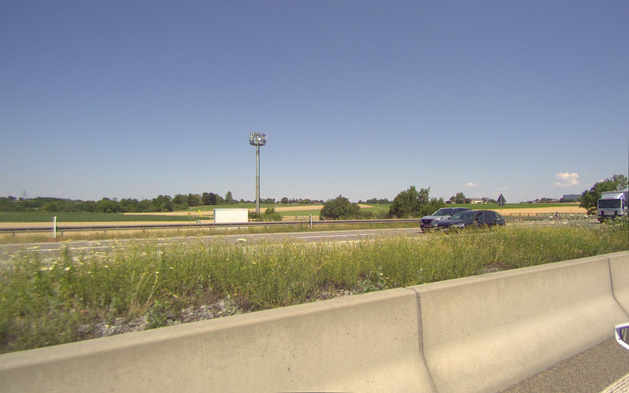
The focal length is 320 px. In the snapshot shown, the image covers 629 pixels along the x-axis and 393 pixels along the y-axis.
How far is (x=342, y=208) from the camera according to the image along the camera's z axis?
247 ft

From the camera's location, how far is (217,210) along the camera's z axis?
79.3 ft

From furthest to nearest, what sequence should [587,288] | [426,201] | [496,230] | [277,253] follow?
[426,201] → [496,230] → [587,288] → [277,253]

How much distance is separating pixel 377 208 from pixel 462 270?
67045 millimetres

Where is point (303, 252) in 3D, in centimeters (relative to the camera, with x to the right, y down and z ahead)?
(-16, 60, 378)

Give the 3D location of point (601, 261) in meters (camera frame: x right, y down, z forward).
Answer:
(3.67, 0.77, 4.15)

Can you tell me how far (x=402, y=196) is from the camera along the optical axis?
60632 mm

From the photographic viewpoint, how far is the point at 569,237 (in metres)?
5.63

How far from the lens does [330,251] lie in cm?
423

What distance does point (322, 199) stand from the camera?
78271 mm

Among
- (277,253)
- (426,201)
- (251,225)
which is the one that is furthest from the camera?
(426,201)

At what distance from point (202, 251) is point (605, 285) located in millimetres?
5020

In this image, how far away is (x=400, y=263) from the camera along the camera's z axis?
3.62 m

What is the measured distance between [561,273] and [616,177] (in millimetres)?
82093

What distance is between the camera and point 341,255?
3710 millimetres

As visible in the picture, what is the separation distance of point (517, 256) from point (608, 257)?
1043 millimetres

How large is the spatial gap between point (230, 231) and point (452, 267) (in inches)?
771

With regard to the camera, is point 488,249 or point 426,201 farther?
point 426,201

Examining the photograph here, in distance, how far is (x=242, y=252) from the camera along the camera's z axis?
3546mm

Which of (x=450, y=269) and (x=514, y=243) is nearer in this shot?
(x=450, y=269)

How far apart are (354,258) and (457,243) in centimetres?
176

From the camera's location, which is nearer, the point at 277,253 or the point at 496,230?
the point at 277,253

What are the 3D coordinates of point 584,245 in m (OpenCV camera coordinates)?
(4.52, 0.76, 5.46)
